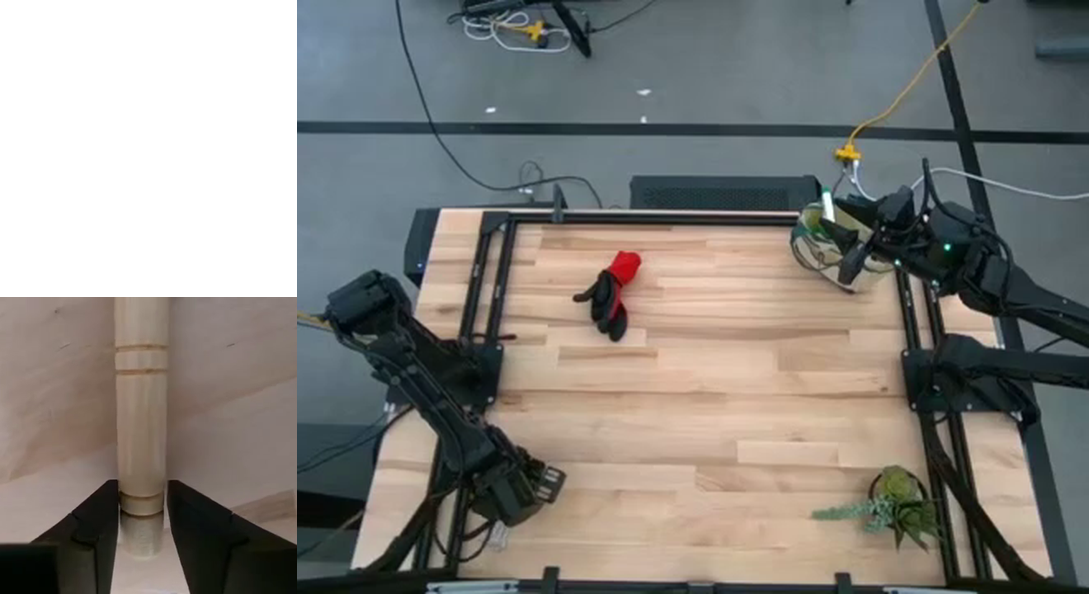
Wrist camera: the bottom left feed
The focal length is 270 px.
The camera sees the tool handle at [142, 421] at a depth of 8.9 centimetres.
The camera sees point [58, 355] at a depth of 9.8 centimetres.
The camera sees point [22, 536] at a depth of 12.3 centimetres.
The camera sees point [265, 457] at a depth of 11.6 centimetres.
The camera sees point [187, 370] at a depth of 10.3 centimetres.
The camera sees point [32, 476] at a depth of 11.3 centimetres.
